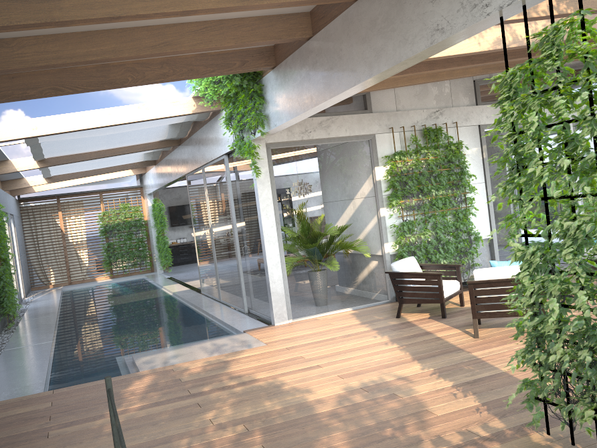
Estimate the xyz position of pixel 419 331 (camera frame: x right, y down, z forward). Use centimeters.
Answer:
(147, 130, 720)

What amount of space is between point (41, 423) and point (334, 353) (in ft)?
10.0

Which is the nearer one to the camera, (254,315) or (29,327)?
(254,315)

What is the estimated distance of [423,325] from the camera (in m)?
7.47

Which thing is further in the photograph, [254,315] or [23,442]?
[254,315]

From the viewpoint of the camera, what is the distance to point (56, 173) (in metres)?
15.7

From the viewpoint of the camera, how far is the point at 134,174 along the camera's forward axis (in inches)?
776

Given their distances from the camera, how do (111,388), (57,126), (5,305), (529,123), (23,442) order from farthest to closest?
(5,305) > (57,126) > (23,442) > (529,123) > (111,388)

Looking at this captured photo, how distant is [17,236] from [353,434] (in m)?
16.0

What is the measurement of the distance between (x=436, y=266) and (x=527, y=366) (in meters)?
4.59

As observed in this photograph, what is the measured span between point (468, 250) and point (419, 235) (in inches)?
37.1

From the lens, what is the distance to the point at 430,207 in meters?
9.45

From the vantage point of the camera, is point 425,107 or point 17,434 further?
point 425,107

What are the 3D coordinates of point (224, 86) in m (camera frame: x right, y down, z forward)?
(-1.00, -1.85, 8.02)

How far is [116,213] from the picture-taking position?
67.9 ft

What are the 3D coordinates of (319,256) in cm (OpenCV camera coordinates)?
(32, 50, 896)

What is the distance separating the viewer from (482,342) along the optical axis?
6.34 meters

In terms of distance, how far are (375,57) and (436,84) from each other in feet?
16.5

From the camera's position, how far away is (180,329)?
32.1 feet

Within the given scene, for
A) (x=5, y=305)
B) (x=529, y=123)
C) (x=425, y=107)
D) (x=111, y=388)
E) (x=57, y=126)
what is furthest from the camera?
(x=5, y=305)

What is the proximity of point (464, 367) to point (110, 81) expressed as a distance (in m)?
4.78

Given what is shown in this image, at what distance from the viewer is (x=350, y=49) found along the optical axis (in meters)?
5.41

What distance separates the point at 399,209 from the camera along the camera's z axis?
929 centimetres
